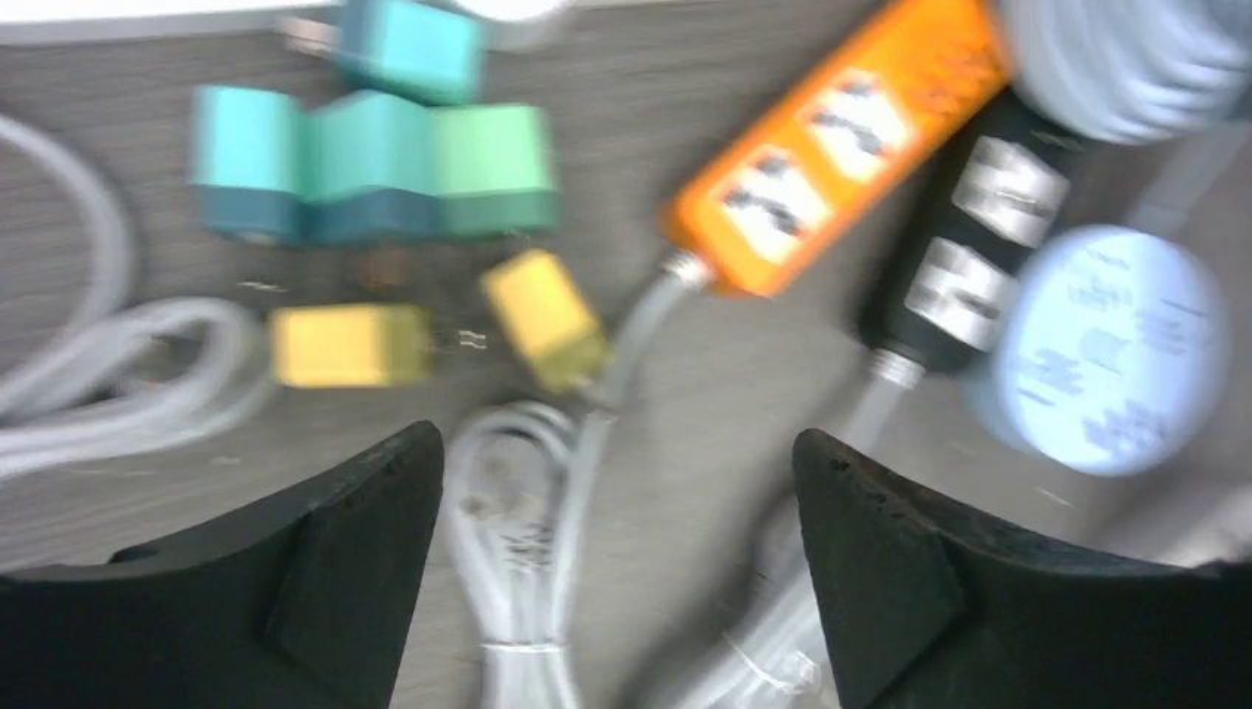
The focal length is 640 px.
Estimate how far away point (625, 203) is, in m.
0.265
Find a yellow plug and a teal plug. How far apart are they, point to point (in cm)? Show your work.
Yellow plug: at (549, 324), depth ~ 21.8 cm
Teal plug: at (250, 118), depth ~ 20.0 cm
Offset across the image ~ 11.3 cm
Depth offset = 21.8 - 20.0 = 1.8 cm
Straight-line distance = sqrt(offset across the image**2 + depth offset**2) = sqrt(11.3**2 + 1.8**2) = 11.4 cm
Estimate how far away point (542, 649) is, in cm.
24.0
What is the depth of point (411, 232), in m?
0.220
